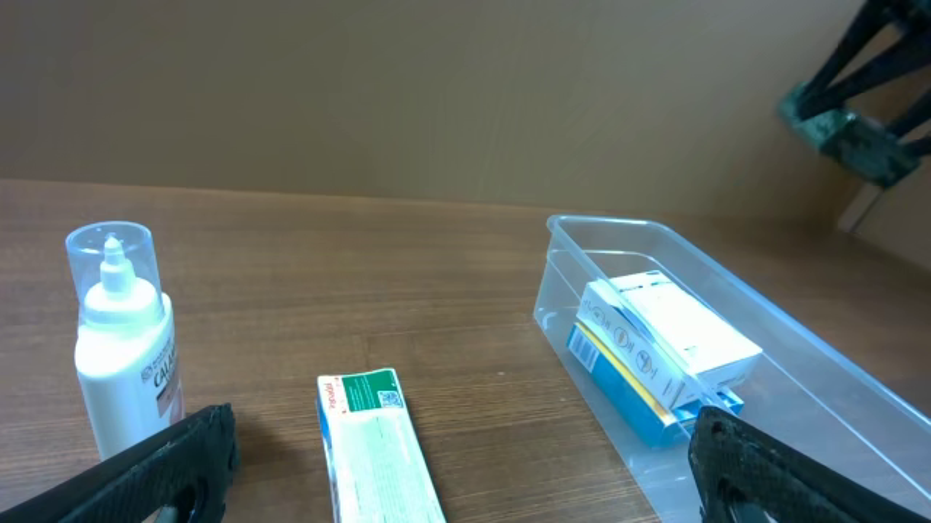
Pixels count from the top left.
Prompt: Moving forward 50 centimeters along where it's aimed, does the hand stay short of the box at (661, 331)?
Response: No.

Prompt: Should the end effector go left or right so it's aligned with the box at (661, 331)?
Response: right

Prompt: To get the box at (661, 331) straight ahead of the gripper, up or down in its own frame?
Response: Down.

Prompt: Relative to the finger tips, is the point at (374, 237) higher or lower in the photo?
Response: Higher.

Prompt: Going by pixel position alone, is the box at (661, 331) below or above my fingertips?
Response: Above.

